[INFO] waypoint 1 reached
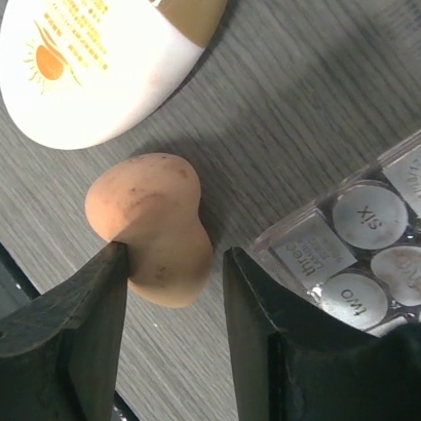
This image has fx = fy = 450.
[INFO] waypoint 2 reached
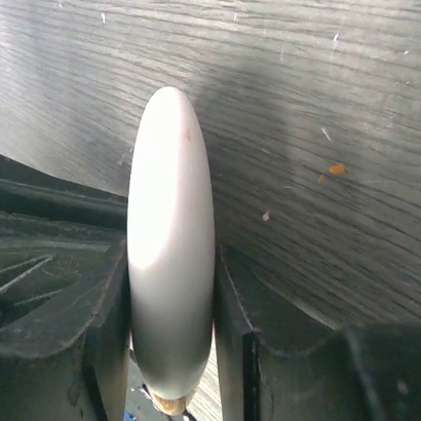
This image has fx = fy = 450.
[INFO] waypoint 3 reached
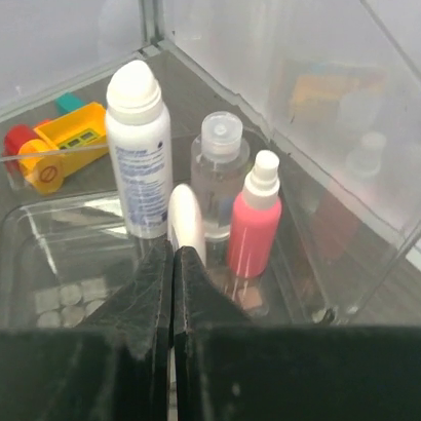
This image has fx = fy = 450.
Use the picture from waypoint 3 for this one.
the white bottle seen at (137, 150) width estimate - 4.0 cm.
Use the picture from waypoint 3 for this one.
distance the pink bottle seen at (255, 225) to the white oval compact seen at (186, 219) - 4.9 cm.
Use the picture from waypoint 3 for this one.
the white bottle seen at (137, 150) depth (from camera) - 28.7 cm.
